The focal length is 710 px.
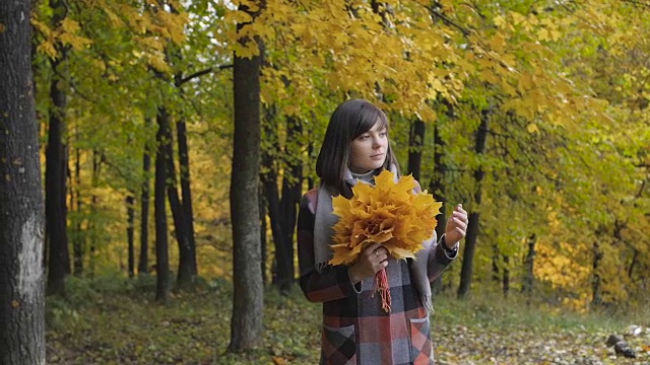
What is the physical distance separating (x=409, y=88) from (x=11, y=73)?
3.57 meters

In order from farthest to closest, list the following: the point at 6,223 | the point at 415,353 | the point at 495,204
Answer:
the point at 495,204 → the point at 6,223 → the point at 415,353

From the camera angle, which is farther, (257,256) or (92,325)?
(92,325)

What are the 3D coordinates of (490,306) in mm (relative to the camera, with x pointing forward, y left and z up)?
(14781, -3447, -2598)

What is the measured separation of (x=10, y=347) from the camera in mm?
5047

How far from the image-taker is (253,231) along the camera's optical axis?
27.2 feet

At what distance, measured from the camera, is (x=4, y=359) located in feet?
16.6

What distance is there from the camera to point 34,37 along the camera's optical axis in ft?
28.6

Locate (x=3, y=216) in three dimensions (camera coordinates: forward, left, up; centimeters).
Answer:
(494, 224, -24)

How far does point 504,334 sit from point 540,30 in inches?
224

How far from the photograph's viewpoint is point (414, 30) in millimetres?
6148

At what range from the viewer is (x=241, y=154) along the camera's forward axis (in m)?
8.12

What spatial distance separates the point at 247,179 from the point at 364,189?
5649 mm

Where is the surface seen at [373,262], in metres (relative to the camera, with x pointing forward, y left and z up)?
(2.56, -0.17, -0.29)

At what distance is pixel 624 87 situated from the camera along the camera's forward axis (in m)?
13.3

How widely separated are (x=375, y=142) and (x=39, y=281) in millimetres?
3327

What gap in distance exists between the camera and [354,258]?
2594 mm

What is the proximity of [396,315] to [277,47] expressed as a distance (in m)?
6.58

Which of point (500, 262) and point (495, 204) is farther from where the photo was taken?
point (500, 262)

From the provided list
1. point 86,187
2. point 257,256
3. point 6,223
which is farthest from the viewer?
point 86,187

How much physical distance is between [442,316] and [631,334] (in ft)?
12.0

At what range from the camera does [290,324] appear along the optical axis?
11695 millimetres

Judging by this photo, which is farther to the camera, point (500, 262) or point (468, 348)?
point (500, 262)
